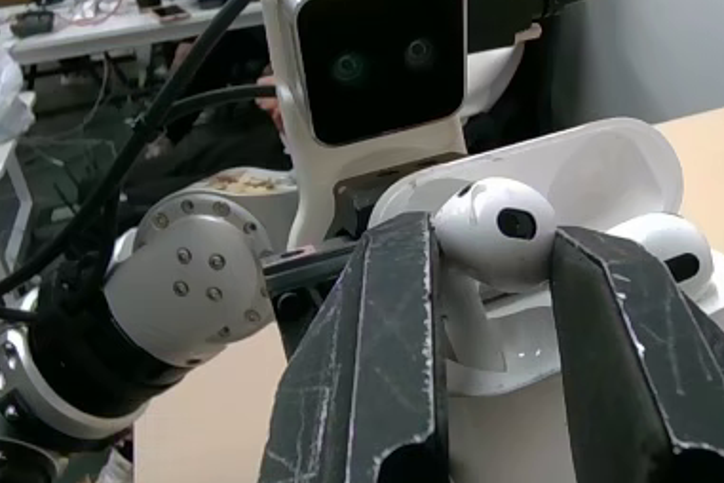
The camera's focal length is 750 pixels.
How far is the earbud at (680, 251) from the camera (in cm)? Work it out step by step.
Real size ≈ 1.7 cm
Edges: (638, 218), (711, 275)
Size in the image = √((711 − 638)² + (275 − 218)²) = 93 px
Depth = focal length × real size ÷ size in the image = 750 × 1.7 ÷ 93 = 13.7 cm
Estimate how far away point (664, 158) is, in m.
0.149
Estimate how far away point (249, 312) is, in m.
0.264
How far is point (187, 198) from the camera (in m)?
0.265
